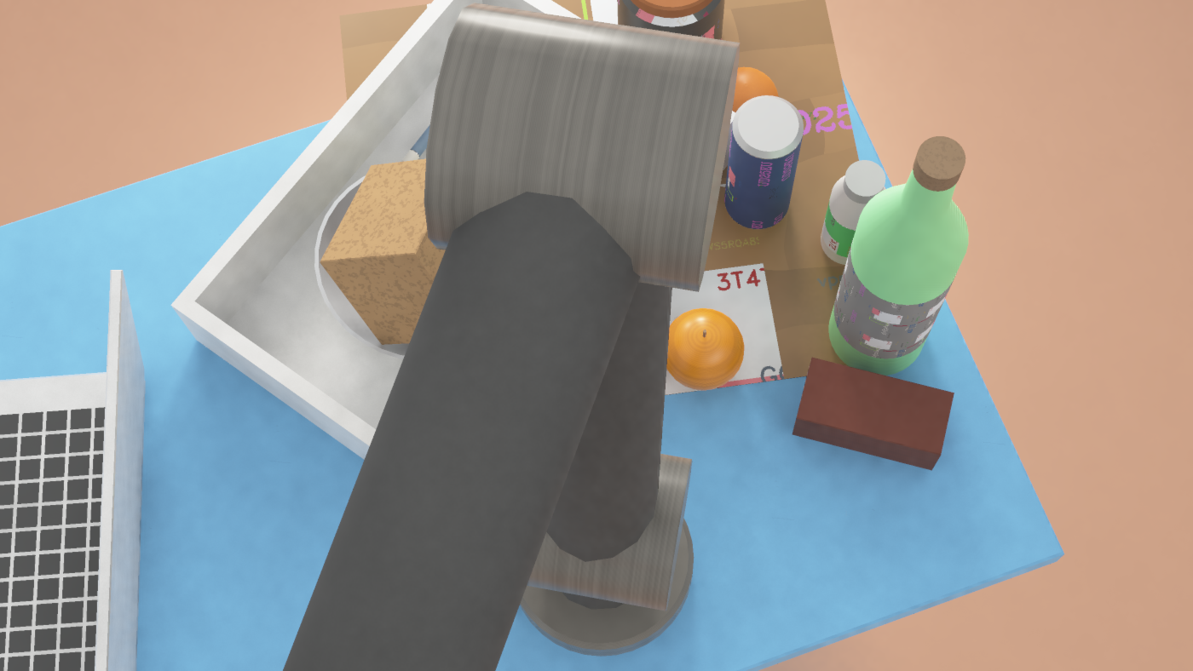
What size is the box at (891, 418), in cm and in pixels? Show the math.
Real size ≈ 10.9 cm
Opposite edges: (802, 396), (945, 432)
Size in pixels = √((945 − 802)² + (432 − 396)²) = 147 px
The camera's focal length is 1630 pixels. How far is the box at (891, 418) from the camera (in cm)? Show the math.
Depth = focal length × real size ÷ size in pixels = 1630 × 10.9 ÷ 147 = 120.9 cm
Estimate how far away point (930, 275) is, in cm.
110.1
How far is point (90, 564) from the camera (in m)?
1.231
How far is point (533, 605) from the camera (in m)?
1.189
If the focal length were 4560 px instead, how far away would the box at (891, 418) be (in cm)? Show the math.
Depth = focal length × real size ÷ size in pixels = 4560 × 10.9 ÷ 147 = 338.1 cm
